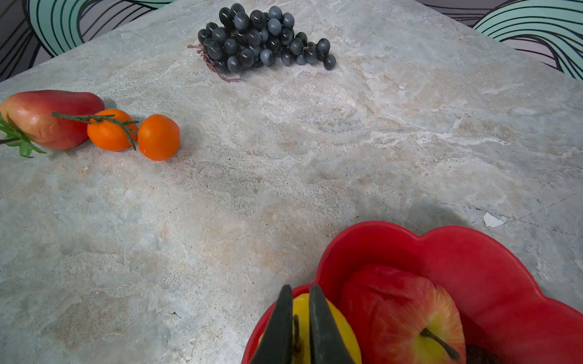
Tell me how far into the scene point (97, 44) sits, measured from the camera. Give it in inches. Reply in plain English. 11.9 in from the camera.
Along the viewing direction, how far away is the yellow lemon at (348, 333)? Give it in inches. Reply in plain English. Roughly 3.9 in from the viewpoint.
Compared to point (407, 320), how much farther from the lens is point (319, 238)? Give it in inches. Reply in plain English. Estimated 3.5 in.
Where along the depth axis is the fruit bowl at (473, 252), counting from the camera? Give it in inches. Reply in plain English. The camera is 6.3 in from the fruit bowl at (473, 252).
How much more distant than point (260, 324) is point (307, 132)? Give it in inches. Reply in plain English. I'd say 4.9 in.
